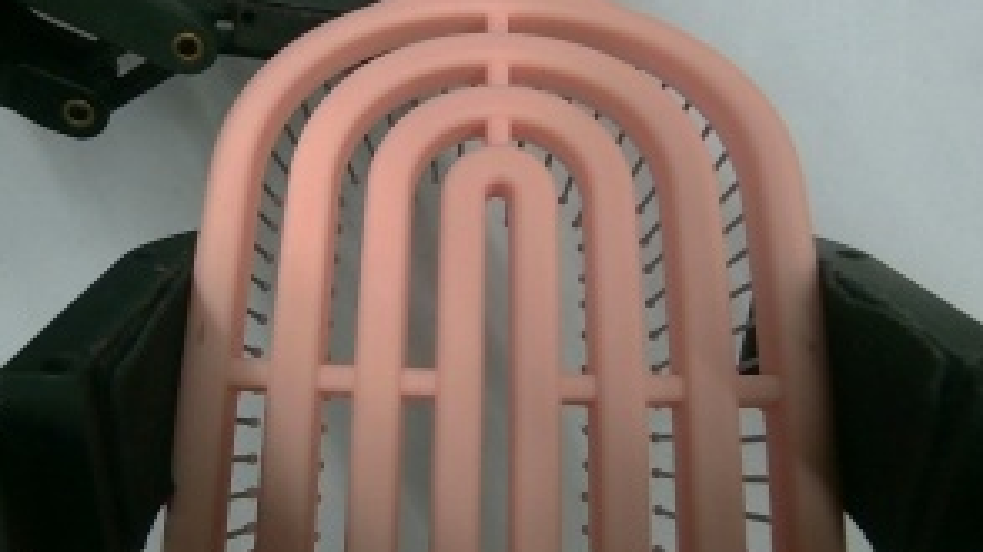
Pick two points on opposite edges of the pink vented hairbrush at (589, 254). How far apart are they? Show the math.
Physical span ≈ 6.8 cm
Edges: (198, 254), (814, 254)
Apparent span = 814 - 198 = 616 px
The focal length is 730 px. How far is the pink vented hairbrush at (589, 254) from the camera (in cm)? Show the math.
Depth = focal length · physical span / apparent span = 730 · 6.8 / 616 = 8.1 cm
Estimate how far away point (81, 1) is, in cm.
11.1
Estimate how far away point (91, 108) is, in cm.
12.3
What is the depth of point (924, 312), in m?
0.070
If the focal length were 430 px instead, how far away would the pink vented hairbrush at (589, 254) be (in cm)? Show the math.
Depth = focal length · physical span / apparent span = 430 · 6.8 / 616 = 4.7 cm
